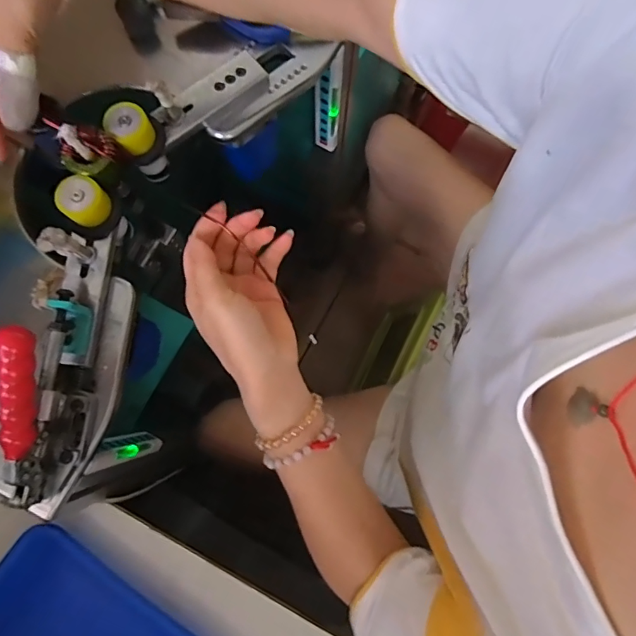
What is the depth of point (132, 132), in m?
0.38
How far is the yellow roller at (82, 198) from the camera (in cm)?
37.4
